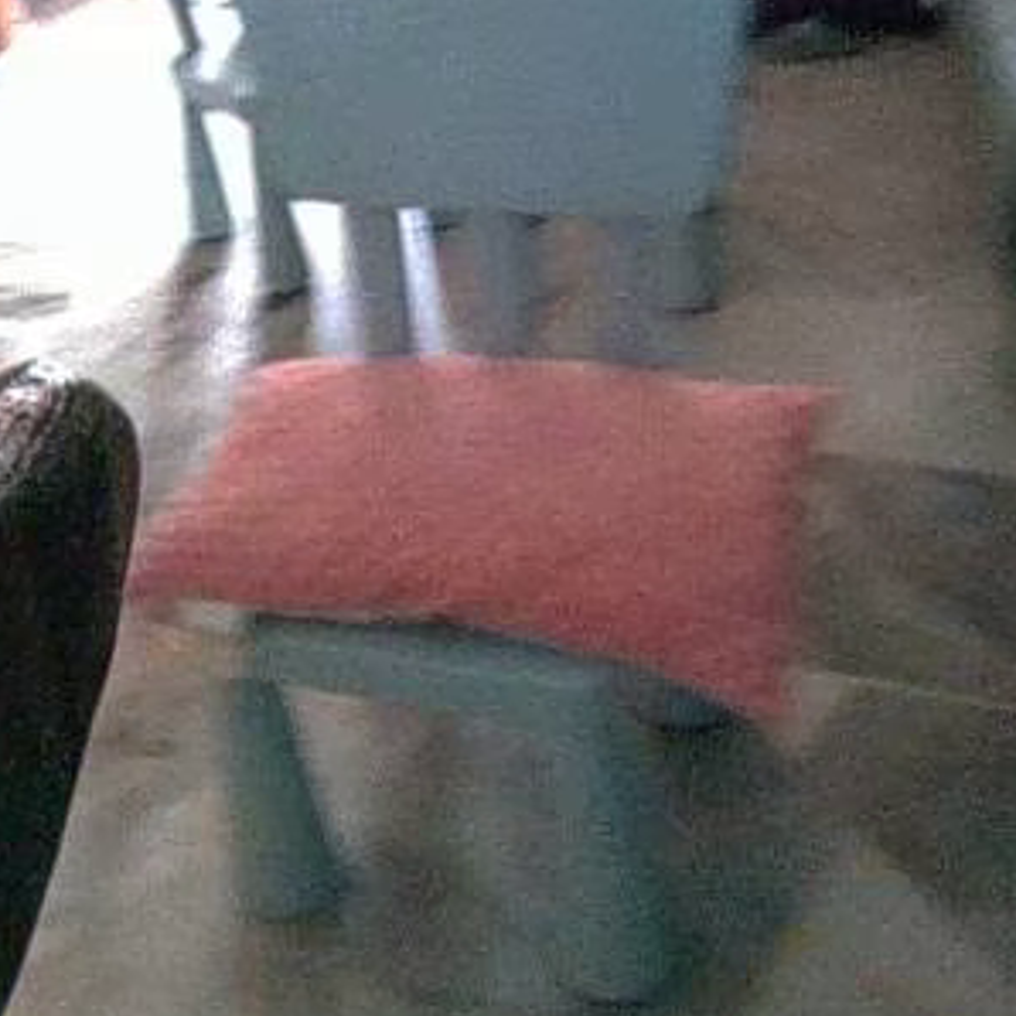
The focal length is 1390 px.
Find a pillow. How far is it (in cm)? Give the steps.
Position in the image: (584, 506)
Edge pixels: (212, 463), (794, 555)
Size in pixels = sqrt((794 - 212)**2 + (555 - 463)**2) = 589 px
Real size ~ 37.2 cm
Distance = focal length * real size / size in pixels = 1390 * 37.2 / 589 = 87.8 cm
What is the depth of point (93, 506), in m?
0.094
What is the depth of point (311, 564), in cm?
82.6
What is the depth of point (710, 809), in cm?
102.1
